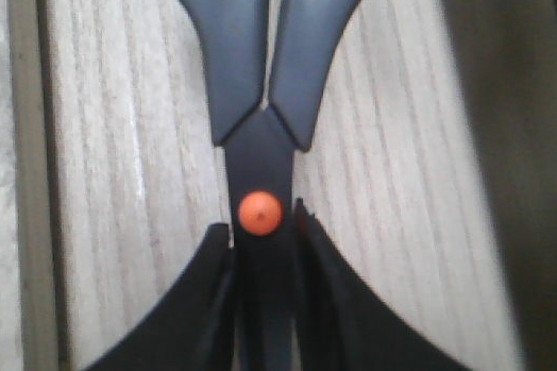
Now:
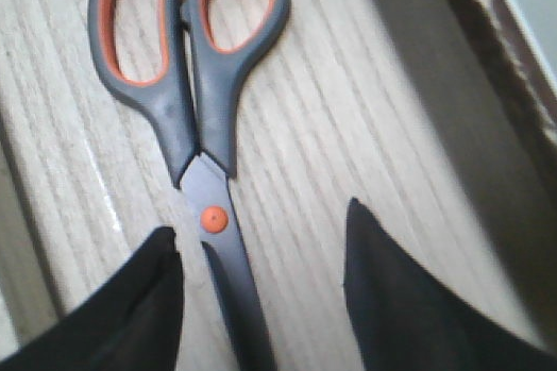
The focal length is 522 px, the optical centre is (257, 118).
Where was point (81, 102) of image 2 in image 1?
[132, 54]
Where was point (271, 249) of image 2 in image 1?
hidden
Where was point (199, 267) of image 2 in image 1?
hidden
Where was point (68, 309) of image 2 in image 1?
[70, 267]
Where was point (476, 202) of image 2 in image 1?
[508, 264]
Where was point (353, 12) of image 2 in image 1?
[430, 35]
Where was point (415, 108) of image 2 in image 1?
[469, 152]
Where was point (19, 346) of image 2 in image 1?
[24, 300]
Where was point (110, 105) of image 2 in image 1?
[161, 66]
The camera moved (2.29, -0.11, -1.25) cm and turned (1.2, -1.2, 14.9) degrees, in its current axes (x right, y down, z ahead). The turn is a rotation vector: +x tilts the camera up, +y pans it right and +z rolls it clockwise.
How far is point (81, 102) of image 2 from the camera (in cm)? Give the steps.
In image 1: (132, 54)
Lens distortion: small
With the camera's turn undone = (132, 54) rotated by (-1.2, 1.2, -14.9) degrees = (133, 98)
Parallax in x = 133 - 81 = 52 px
Pixels from centre = 133 - 257 = -124 px
Depth = (focal length · move right - pixels from centre · move ahead) / parallax = (522 · 2.29 - (-124) · (-1.25)) / 52 = (1195.38 - 155) / 52 = 1040.38 / 52 = 20.0 cm
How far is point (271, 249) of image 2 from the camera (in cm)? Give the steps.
In image 1: hidden, so can't triangulate
Estimated depth ≈ 19.4 cm
